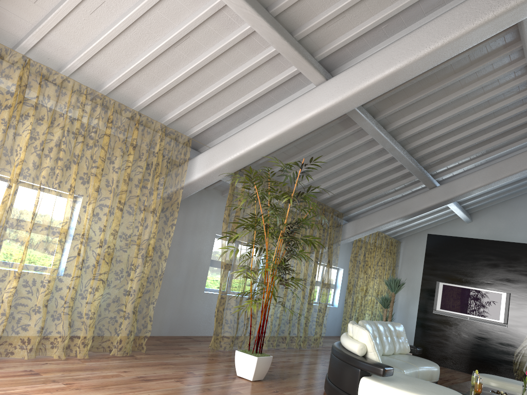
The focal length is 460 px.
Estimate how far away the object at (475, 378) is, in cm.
533.2
